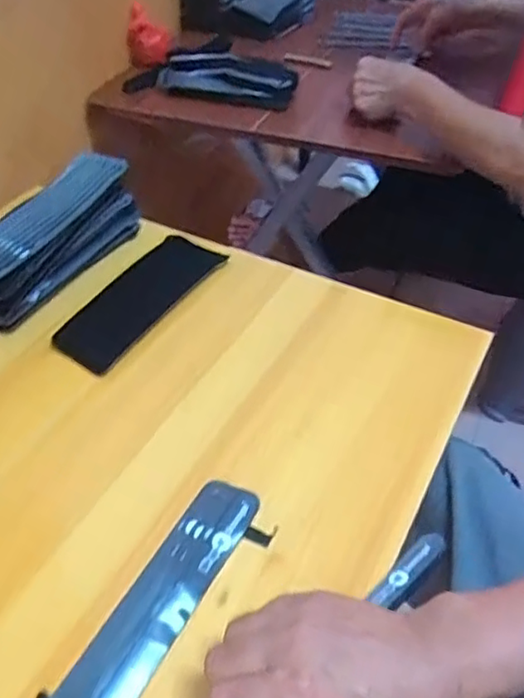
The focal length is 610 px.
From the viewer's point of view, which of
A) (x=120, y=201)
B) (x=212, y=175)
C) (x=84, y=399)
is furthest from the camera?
(x=212, y=175)

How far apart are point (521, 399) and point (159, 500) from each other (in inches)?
31.18

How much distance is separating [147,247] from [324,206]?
3.821ft

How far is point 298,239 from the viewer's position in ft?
3.442

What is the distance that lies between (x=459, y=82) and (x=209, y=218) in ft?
3.043

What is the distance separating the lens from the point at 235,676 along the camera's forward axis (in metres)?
0.326

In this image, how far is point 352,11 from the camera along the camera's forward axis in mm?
1114

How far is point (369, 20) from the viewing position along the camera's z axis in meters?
1.078

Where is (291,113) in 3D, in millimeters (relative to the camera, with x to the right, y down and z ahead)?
(41, -332, 852)

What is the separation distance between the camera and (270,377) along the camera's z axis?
54.4 cm

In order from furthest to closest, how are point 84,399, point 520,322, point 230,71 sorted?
point 520,322 > point 230,71 > point 84,399

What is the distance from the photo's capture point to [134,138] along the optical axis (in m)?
1.575

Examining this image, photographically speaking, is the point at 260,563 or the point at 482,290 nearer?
the point at 260,563

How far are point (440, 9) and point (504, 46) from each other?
0.116 metres

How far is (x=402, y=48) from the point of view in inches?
39.86

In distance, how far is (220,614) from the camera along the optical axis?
407 millimetres

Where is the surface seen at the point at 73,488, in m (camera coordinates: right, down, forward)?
(-0.151, 0.112, 0.497)

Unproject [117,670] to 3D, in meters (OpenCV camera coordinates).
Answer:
(-0.088, 0.196, 0.382)

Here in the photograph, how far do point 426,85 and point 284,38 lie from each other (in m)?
0.417

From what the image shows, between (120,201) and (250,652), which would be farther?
(120,201)

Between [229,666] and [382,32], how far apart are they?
102.4 centimetres

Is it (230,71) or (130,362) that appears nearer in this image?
(130,362)

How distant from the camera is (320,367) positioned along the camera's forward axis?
0.563 m
